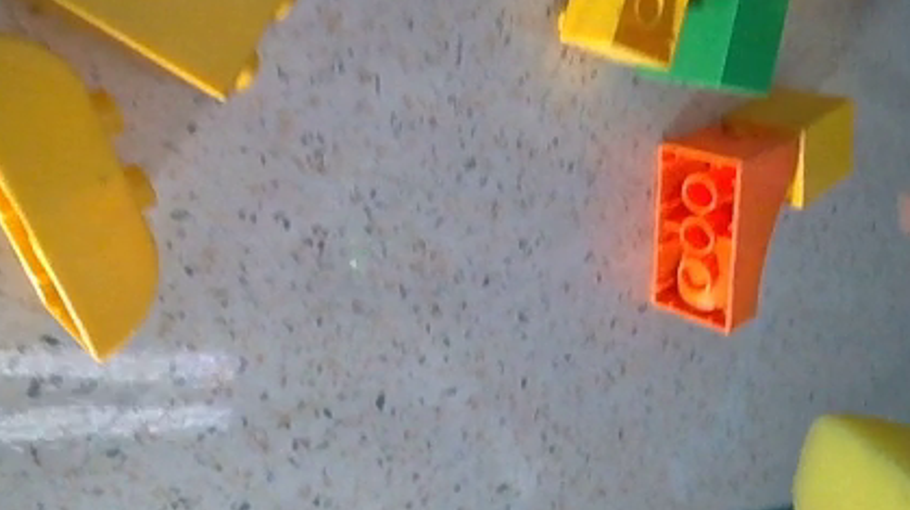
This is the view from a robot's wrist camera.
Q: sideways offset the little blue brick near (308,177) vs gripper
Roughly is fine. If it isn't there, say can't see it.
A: can't see it
